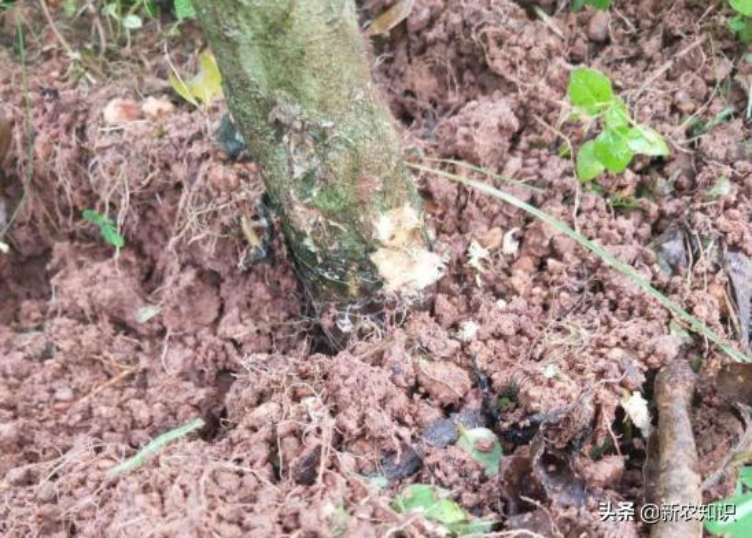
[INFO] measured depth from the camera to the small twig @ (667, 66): 832 millimeters.
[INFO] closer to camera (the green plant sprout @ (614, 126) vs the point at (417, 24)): The green plant sprout @ (614, 126).
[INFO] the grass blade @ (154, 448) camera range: 727 millimeters.
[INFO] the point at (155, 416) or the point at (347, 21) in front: The point at (347, 21).
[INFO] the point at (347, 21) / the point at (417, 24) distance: 220 millimeters.
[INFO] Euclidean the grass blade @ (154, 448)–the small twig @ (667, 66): 461 millimeters.
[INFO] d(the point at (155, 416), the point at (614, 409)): 318 millimeters.
